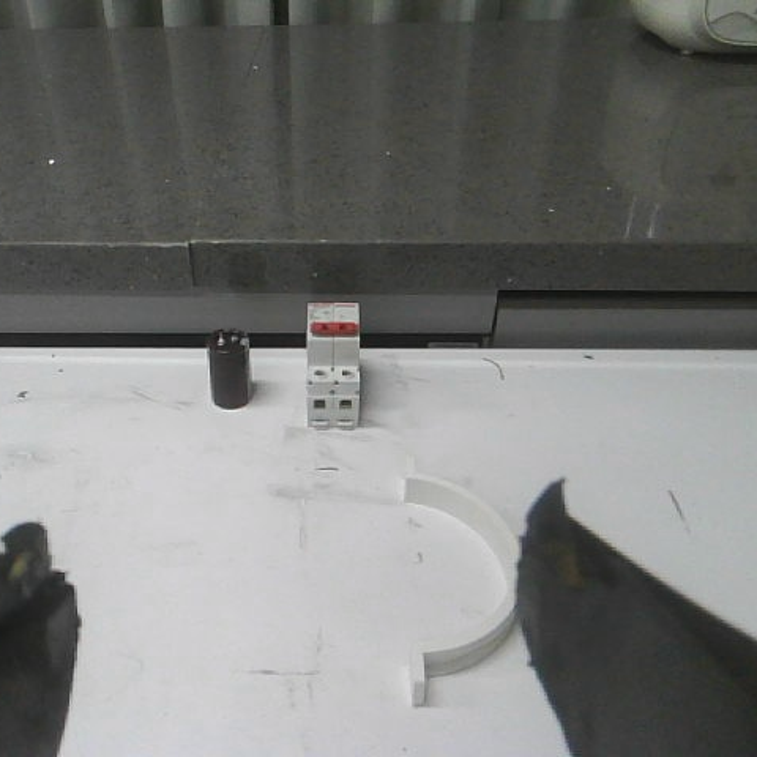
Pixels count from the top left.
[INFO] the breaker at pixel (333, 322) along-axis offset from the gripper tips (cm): 38.9
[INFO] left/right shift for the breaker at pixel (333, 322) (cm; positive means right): +3.3
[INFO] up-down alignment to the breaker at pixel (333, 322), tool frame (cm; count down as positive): +8.5
